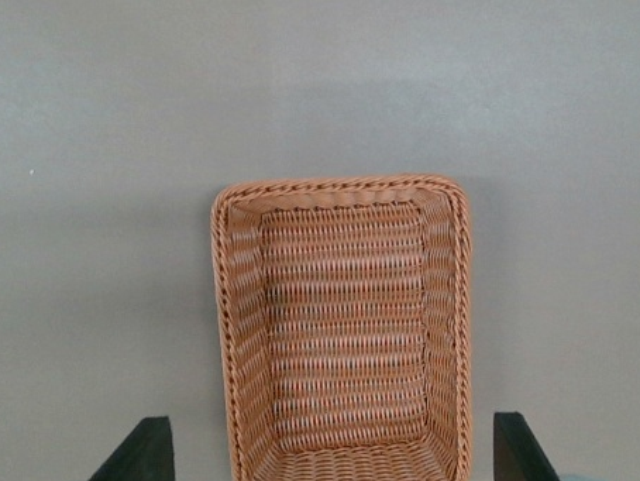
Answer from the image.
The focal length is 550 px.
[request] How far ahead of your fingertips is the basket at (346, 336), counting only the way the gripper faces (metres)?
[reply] Measured along the approach axis, the fingertips are short of the basket at (346, 336) by 0.414m.
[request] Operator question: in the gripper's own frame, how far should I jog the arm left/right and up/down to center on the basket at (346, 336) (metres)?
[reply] In the end effector's frame, pointing the fingers straight at the basket at (346, 336) calls for a shift of 0.011m to the left and 0.108m down.
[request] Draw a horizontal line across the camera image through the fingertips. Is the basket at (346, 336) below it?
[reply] No.
